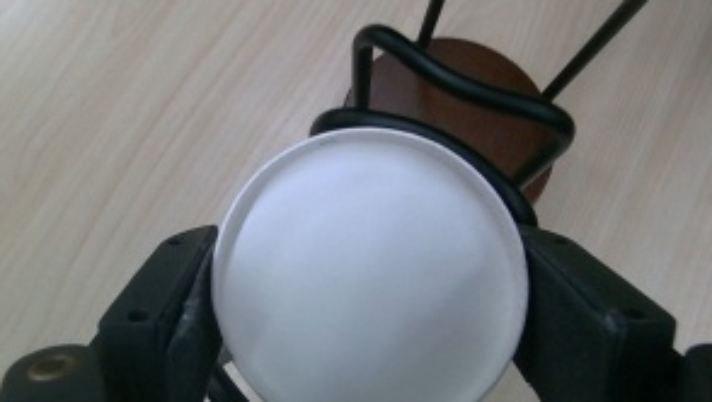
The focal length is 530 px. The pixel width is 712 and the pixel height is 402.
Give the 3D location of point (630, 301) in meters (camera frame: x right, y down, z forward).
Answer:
(0.038, 0.014, 0.075)

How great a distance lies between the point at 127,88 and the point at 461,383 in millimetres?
253

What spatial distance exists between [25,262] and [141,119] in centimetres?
9.3

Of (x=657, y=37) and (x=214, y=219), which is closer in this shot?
(x=214, y=219)

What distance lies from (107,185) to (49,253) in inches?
1.74

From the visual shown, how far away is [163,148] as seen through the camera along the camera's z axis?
26.8 cm

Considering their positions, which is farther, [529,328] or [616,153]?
[616,153]

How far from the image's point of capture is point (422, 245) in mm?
88

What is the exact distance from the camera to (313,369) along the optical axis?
0.274 ft

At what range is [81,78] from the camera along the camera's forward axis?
0.28 metres

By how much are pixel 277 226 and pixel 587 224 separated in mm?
223

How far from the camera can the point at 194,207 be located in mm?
260

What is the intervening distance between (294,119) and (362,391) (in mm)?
210

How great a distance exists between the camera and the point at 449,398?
84mm

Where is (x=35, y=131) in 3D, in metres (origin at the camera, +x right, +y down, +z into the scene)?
(-0.169, -0.037, 0.265)

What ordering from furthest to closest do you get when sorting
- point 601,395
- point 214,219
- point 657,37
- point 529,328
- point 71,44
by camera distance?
1. point 657,37
2. point 71,44
3. point 214,219
4. point 529,328
5. point 601,395

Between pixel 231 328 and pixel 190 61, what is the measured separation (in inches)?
9.06

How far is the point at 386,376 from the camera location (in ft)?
0.28

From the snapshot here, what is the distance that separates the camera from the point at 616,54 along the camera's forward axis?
0.976ft

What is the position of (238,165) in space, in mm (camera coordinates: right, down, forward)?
(-61, -18, 268)

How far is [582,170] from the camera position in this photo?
10.94 inches

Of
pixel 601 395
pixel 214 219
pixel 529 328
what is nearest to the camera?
pixel 601 395
